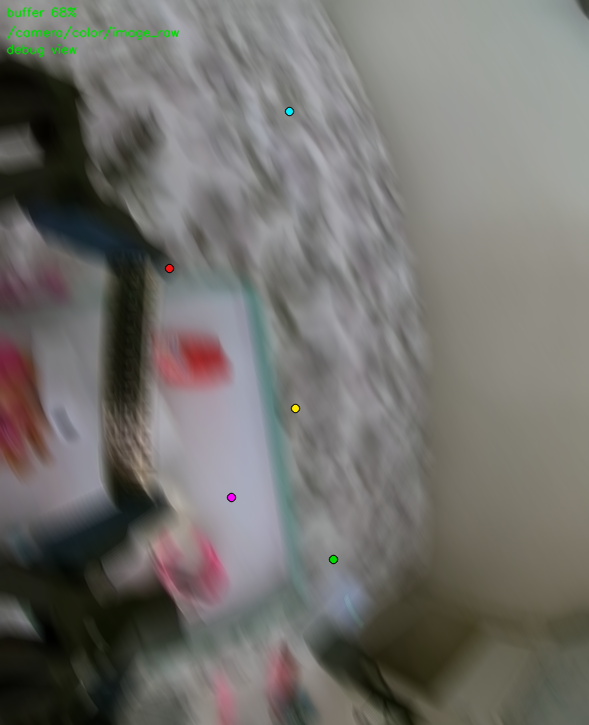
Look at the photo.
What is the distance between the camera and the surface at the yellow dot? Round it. 30 cm
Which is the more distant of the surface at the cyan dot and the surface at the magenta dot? the surface at the cyan dot
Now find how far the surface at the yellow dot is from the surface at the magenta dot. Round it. 10 cm
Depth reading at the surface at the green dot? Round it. 33 cm
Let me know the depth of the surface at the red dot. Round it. 23 cm
